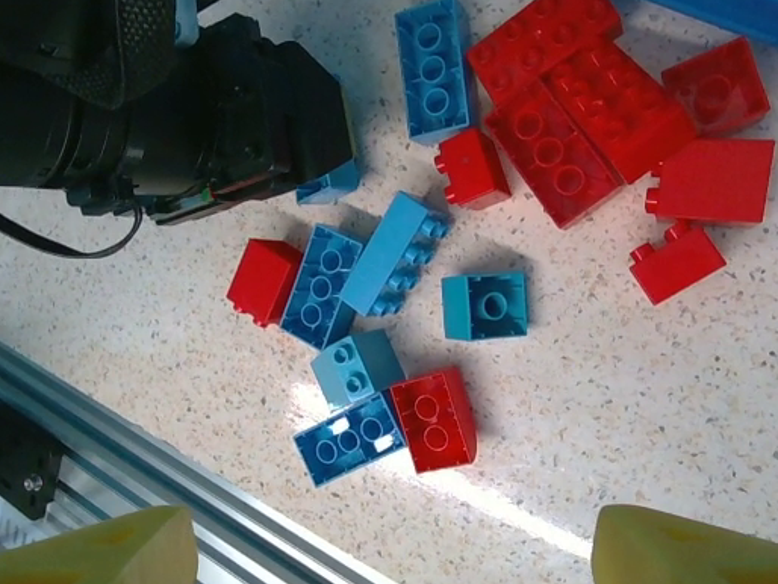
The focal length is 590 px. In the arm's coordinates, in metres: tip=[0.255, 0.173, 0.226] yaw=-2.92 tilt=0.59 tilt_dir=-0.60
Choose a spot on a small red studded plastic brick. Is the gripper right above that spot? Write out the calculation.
Small red studded plastic brick: pixel (571, 15)
Where the gripper would land: (575, 368)
Gap right in the image ≈ 0.001 m
Gap up in the image ≈ 0.160 m
Image right, in the arm's axes = (cos(yaw), sin(yaw)) = (cos(-2.92), sin(-2.92)) = (-0.976, -0.220)
Image up, in the arm's axes = (-sin(yaw), cos(yaw)) = (0.220, -0.976)
Move = gap right * image right + gap up * image up = 0.001 * (-0.976, -0.220) + 0.160 * (0.220, -0.976) = (0.034, -0.156) m
Goal = tip + move = (0.255, 0.173) + (0.034, -0.156) = (0.289, 0.017) m
Distance to move = sqrt(0.034^2 + (-0.156)^2) = 0.160 m
Lined up (within 0.02 m)? 0.160 >= 0.02, so no
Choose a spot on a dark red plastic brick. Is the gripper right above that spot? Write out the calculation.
Dark red plastic brick: pixel (716, 179)
Where the gripper would land: (575, 368)
Gap right in the image ≈ 0.057 m
Gap up in the image ≈ 0.081 m
Image right, in the arm's axes = (cos(yaw), sin(yaw)) = (cos(-2.92), sin(-2.92)) = (-0.976, -0.220)
Image up, in the arm's axes = (-sin(yaw), cos(yaw)) = (0.220, -0.976)
Move = gap right * image right + gap up * image up = 0.057 * (-0.976, -0.220) + 0.081 * (0.220, -0.976) = (-0.038, -0.092) m
Goal = tip + move = (0.255, 0.173) + (-0.038, -0.092) = (0.217, 0.081) m
Distance to move = sqrt((-0.038)^2 + (-0.092)^2) = 0.100 m
Lined up (within 0.02 m)? 0.100 >= 0.02, so no
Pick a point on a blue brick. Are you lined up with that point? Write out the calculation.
Blue brick: pixel (403, 242)
Where the gripper would land: (575, 368)
Gap right in the image ≈ -0.077 m
Gap up in the image ≈ 0.062 m
Image right, in the arm's axes = (cos(yaw), sin(yaw)) = (cos(-2.92), sin(-2.92)) = (-0.976, -0.220)
Image up, in the arm's axes = (-sin(yaw), cos(yaw)) = (0.220, -0.976)
Move = gap right * image right + gap up * image up = -0.077 * (-0.976, -0.220) + 0.062 * (0.220, -0.976) = (0.089, -0.044) m
Goal = tip + move = (0.255, 0.173) + (0.089, -0.044) = (0.344, 0.129) m
Distance to move = sqrt(0.089^2 + (-0.044)^2) = 0.099 m
Lined up (within 0.02 m)? 0.099 >= 0.02, so no
